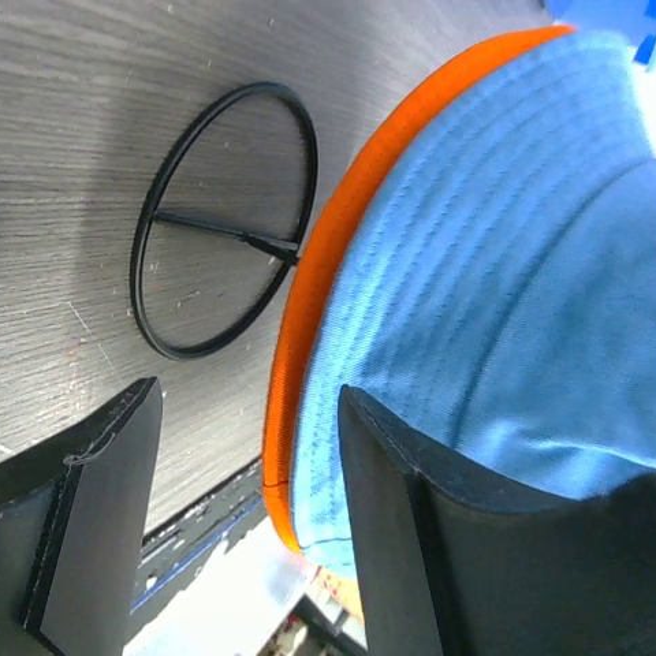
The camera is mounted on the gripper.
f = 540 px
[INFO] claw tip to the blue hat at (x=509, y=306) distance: 8.0 centimetres.
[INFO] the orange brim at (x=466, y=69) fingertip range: 12.8 centimetres.
